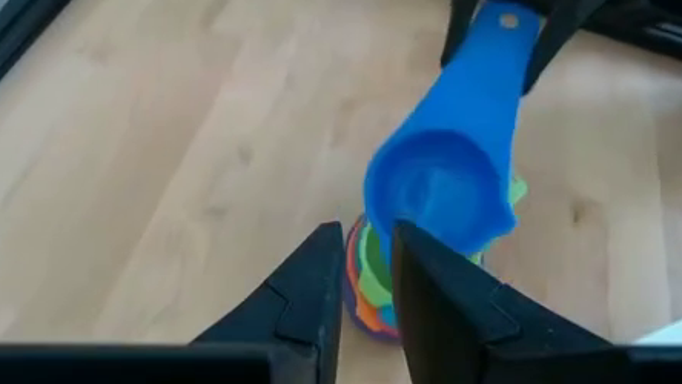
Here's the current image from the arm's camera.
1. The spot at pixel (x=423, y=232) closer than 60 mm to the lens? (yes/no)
No
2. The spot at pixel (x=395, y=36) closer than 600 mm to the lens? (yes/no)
Yes
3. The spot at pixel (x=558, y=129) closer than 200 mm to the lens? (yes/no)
No
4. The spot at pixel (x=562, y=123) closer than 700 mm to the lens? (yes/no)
Yes
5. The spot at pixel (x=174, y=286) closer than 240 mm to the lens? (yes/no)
No
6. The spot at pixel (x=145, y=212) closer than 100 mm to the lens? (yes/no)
No
